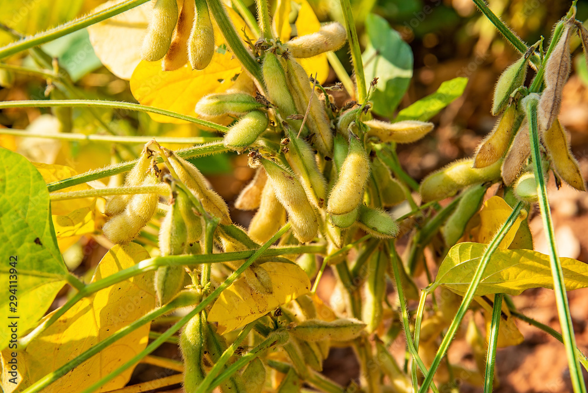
- What distance separates the green soybean pod at (463,213) from the camera? Use a full sentence.
- The camera sees the green soybean pod at (463,213) at a depth of 35.0 cm.
- What is the distance between the camera and the fuzzy soybean pod at (171,247)? Use a full sentence.
- From where the picture was taken, the fuzzy soybean pod at (171,247) is about 27.3 cm away.
- From where the camera stands, is the yellow leaf at (181,85) or the green stem at (157,264) closer? Use a full sentence.
- In this photo, of the yellow leaf at (181,85) and the green stem at (157,264), the one closer to the camera is the green stem.
